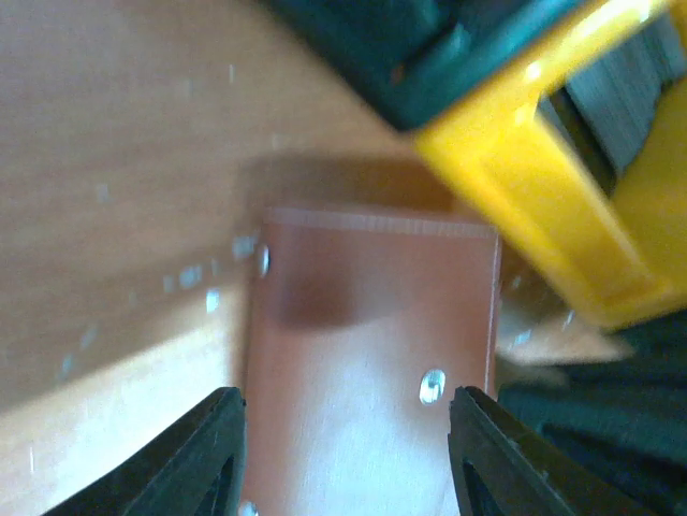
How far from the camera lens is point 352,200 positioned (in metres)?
0.138

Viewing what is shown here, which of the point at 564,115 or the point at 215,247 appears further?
the point at 564,115

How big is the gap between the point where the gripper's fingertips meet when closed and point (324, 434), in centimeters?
3.4

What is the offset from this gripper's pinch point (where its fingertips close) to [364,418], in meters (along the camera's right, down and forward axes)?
(0.006, 0.014, 0.033)

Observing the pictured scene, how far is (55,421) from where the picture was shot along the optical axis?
0.103m

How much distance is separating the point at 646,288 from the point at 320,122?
13.1 centimetres

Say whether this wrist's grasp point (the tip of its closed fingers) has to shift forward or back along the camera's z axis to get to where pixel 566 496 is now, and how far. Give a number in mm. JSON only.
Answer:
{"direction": "back", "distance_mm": 42}

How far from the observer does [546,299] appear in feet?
0.646

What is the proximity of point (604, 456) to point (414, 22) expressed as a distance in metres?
0.137

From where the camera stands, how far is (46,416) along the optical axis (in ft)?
0.334

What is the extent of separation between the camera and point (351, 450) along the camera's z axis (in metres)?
0.128

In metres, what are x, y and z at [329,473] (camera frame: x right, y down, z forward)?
(-0.003, 0.064, 0.126)

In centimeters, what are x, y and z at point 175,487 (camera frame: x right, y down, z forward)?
(-2.5, 3.4, 6.3)

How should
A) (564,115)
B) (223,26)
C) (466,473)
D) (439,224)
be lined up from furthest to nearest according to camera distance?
(564,115) > (439,224) > (223,26) > (466,473)

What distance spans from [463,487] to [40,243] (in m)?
0.109

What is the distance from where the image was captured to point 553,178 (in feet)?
0.396

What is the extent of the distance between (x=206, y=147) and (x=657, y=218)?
6.66 inches

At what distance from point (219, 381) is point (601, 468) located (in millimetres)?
121

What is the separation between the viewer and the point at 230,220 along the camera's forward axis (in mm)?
119

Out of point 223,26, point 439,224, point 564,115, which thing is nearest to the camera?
point 223,26

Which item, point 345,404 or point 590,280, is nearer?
point 345,404

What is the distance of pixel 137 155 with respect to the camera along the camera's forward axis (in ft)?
0.346

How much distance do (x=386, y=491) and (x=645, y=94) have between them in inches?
7.52

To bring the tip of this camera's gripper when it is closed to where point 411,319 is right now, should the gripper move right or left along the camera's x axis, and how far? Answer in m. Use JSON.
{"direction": "right", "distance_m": 0.021}

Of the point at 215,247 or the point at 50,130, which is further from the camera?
the point at 215,247

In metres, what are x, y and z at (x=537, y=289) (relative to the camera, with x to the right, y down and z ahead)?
(0.091, 0.014, 0.192)

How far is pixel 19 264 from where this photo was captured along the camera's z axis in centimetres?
9.6
